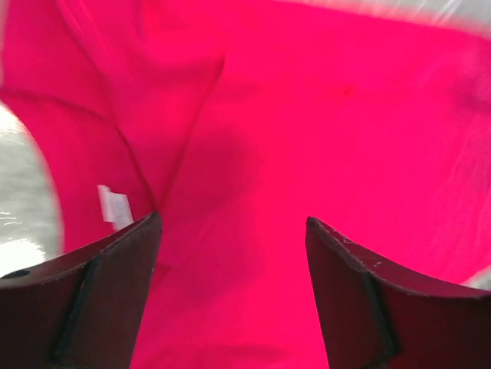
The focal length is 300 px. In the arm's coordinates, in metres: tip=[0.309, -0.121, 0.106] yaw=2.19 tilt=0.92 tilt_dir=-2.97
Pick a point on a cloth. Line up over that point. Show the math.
Cloth: at (242, 118)
Spot straight below the gripper: (181, 202)
Error right in the image ≈ 0.048 m
Error up in the image ≈ 0.064 m
Image right, in the arm's axes = (cos(yaw), sin(yaw)) = (cos(2.19), sin(2.19)) = (-0.580, 0.814)
Image up, in the arm's axes = (-sin(yaw), cos(yaw)) = (-0.814, -0.580)
Move = error right · image right + error up · image up = 0.048 · (-0.580, 0.814) + 0.064 · (-0.814, -0.580) = (-0.080, 0.002) m
New position = tip + move = (0.309, -0.121) + (-0.080, 0.002) = (0.229, -0.119) m
Length of the move = √((-0.080)² + 0.002²) = 0.080 m
Already lined up (within 0.02 m)? 0.080 ≥ 0.02, so no
